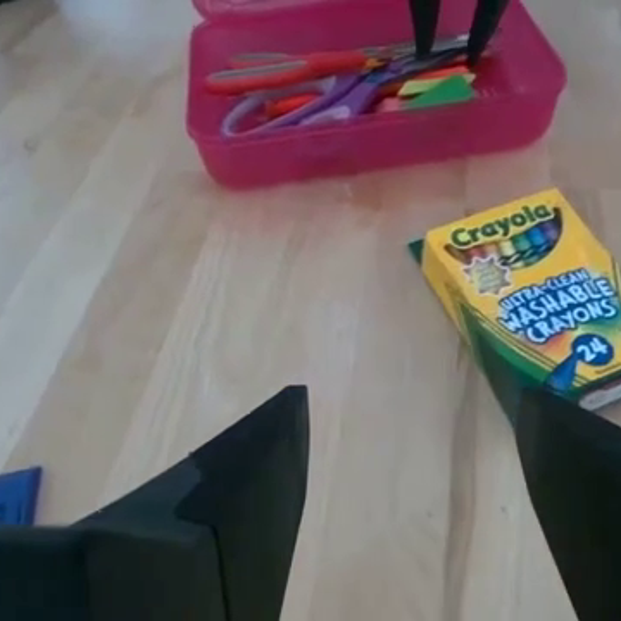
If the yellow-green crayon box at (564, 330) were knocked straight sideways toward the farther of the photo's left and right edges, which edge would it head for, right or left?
left
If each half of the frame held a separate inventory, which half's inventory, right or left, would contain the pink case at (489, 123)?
right
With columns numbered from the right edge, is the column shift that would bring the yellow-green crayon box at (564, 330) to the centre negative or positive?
positive
